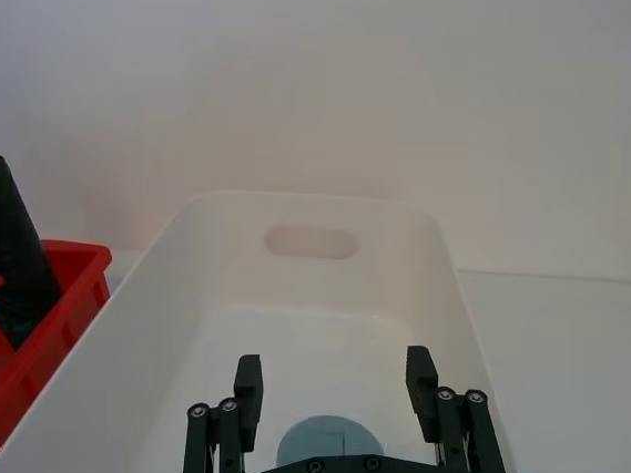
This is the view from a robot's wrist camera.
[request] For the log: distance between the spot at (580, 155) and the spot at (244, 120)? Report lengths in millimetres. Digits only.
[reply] 294
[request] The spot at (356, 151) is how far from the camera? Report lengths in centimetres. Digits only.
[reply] 38.9
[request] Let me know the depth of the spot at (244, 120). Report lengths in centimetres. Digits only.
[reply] 38.3
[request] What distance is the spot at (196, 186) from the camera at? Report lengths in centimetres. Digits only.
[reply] 42.6
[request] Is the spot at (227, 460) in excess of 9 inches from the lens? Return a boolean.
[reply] false
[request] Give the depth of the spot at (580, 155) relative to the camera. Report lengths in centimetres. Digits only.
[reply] 36.9
